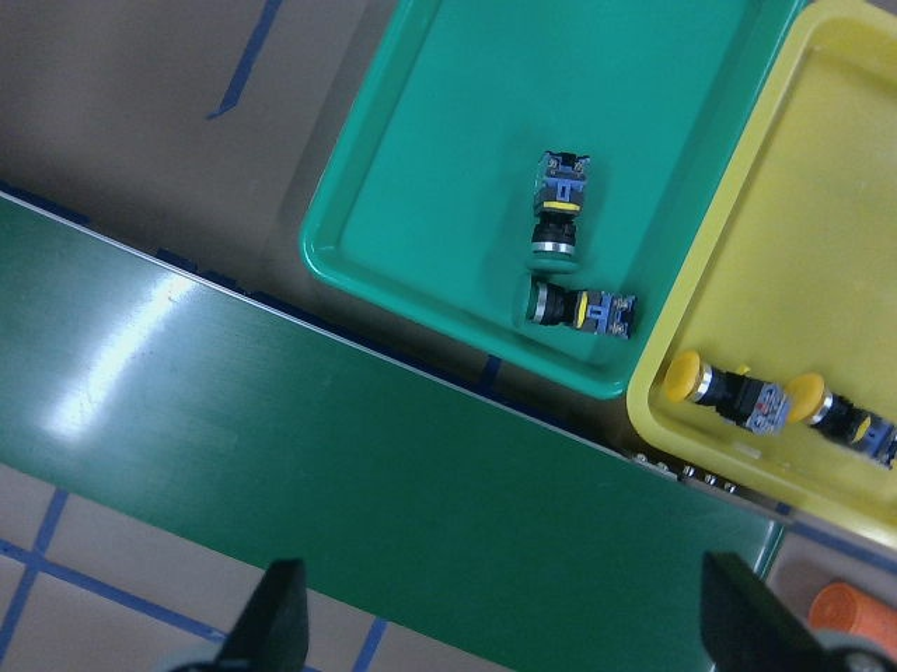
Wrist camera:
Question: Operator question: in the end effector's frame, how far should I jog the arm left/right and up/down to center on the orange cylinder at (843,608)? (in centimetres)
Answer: 26.8 to the right and 17.1 down

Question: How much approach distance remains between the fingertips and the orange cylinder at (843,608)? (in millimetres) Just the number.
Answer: 289

